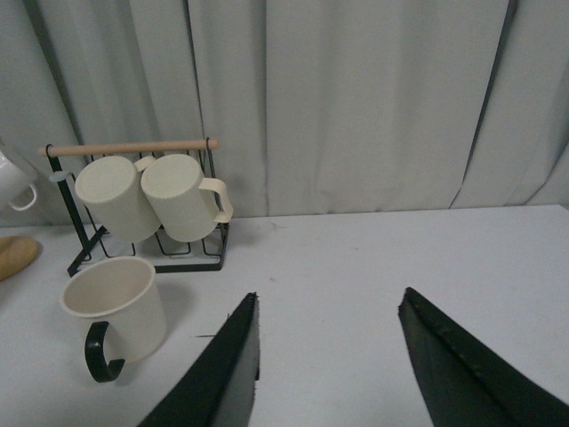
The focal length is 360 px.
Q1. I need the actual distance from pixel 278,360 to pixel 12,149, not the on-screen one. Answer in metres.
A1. 0.503

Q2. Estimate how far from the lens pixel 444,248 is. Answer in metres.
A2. 0.554

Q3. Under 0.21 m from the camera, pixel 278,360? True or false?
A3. false

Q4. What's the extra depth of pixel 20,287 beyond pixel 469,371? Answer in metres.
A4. 0.433

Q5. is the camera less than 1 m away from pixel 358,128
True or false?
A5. true

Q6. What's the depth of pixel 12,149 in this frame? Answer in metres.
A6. 0.532

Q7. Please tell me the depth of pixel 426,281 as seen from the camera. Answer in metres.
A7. 0.490

